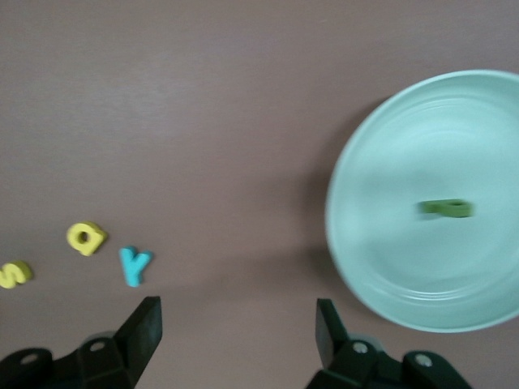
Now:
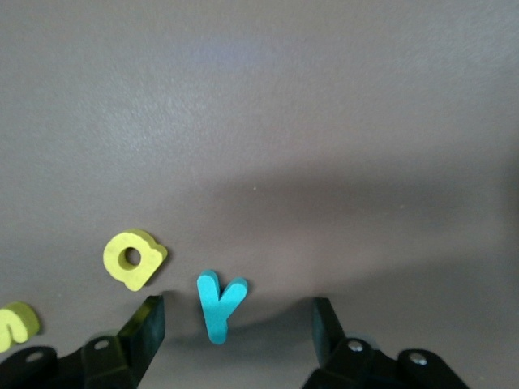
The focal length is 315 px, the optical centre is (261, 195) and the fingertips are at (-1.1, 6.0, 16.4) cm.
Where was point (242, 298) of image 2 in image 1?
[147, 262]
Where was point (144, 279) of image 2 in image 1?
[92, 249]
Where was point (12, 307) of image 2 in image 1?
[14, 262]
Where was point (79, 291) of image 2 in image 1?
[54, 255]
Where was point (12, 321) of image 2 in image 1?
[15, 270]
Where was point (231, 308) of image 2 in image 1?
[139, 267]
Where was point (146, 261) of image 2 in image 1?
[93, 239]
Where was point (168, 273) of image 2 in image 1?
[106, 247]
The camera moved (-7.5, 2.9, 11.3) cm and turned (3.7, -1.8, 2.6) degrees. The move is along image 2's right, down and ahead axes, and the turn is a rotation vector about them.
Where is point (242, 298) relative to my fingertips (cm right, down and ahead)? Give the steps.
In image 1: (147, 262)
Lens distortion: small
Without the rotation = (147, 262) rotated by (-3.7, 1.8, -2.6) degrees = (160, 288)
Parallax in x = 160 - 242 = -82 px
Pixels from centre = 160 - 261 = -101 px
Depth = (focal length × move right - pixels from centre × move ahead) / parallax = (315 × (-7.5) - (-101) × 11.3) / (-82) = (-2362.5 - (-1141.3)) / (-82) = -1221.2 / (-82) = 14.9 cm
Right of the camera = (x - centre x) × depth / focal length = (242 - 261) × 14.9 / 315 = -0.9 cm
Down from the camera = (y - centre y) × depth / focal length = (298 - 195) × 14.9 / 315 = 4.9 cm
Offset = (right, down, depth) - fingertips = (-0.9, 4.9, 14.9) - (-1.1, 6.0, 16.4) = (0.2, -1.1, -1.5) cm
Is that point where the fingertips would close? maybe
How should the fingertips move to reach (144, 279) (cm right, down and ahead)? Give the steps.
In image 1: (92, 249)
Lens distortion: small
Without the rotation = (92, 249) rotated by (-3.7, 1.8, -2.6) degrees = (105, 277)
Parallax in x = 105 - 144 = -39 px
Pixels from centre = 105 - 261 = -156 px
Depth = (focal length × move right - pixels from centre × move ahead) / parallax = (315 × (-7.5) - (-156) × 11.3) / (-39) = (-2362.5 - (-1762.8)) / (-39) = -599.7 / (-39) = 15.4 cm
Right of the camera = (x - centre x) × depth / focal length = (144 - 261) × 15.4 / 315 = -5.7 cm
Down from the camera = (y - centre y) × depth / focal length = (279 - 195) × 15.4 / 315 = 4.1 cm
Offset = (right, down, depth) - fingertips = (-5.7, 4.1, 15.4) - (-1.1, 6.0, 16.4) = (-4.6, -1.9, -1.0) cm
Is that point where the fingertips would close? no
